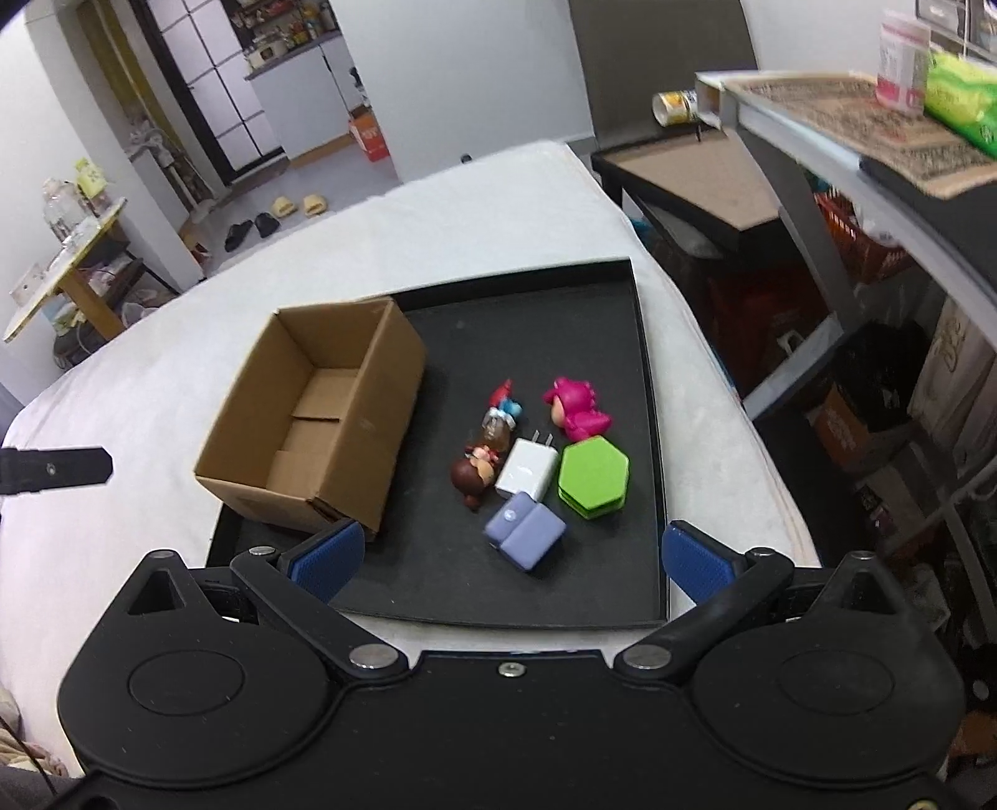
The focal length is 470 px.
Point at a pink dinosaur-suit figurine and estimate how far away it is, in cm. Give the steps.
Position in the image: (572, 397)
Endpoints: (553, 422), (595, 396)
Apparent span = √((595 - 553)² + (422 - 396)²) = 49 px
Real span ≈ 3.8 cm
Distance = focal length × real span / apparent span = 470 × 3.8 / 49 = 36.4 cm
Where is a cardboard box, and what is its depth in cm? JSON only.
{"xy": [303, 442], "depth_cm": 39.9}
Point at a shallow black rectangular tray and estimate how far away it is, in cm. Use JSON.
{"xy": [531, 327], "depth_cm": 43.2}
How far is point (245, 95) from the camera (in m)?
2.402
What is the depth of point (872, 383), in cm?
49.4
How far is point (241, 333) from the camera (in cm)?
54.7
